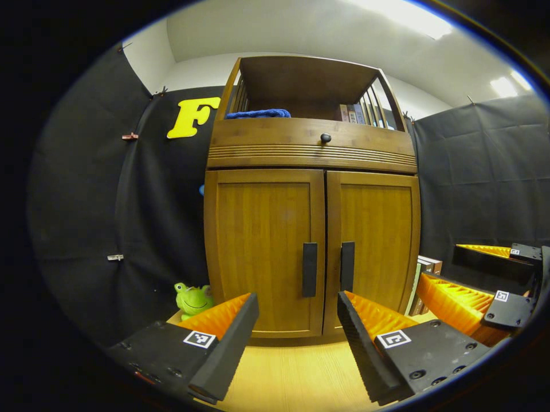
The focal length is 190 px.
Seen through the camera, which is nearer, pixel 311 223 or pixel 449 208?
pixel 311 223

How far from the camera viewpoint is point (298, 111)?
2.705 ft

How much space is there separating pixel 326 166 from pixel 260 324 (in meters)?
0.51

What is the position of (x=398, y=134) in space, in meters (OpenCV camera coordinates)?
(0.353, -0.242, 0.409)

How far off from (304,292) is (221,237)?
0.24 metres

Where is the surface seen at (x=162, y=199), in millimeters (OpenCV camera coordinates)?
(-594, -38, 841)

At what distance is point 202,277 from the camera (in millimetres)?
852

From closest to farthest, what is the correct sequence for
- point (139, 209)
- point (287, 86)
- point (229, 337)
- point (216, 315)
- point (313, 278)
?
point (229, 337), point (216, 315), point (313, 278), point (287, 86), point (139, 209)

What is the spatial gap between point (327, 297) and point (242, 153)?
45.7cm

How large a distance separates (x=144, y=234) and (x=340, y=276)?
0.96m

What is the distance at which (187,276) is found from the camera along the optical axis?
2.750 feet

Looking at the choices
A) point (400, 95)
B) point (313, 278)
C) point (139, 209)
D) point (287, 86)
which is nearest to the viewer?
point (313, 278)

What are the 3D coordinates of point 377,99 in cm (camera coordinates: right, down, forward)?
(41.0, -51.5, 55.9)

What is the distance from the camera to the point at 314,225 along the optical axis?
40.8cm

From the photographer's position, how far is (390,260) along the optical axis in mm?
393

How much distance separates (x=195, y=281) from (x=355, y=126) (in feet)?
3.43

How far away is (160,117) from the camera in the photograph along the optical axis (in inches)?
33.49

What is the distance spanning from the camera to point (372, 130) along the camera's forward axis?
0.42 metres

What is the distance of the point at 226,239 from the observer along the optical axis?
41.1 cm

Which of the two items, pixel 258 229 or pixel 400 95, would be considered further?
pixel 400 95

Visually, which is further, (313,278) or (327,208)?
(327,208)

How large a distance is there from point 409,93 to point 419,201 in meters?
1.92

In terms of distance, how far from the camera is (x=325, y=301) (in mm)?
394
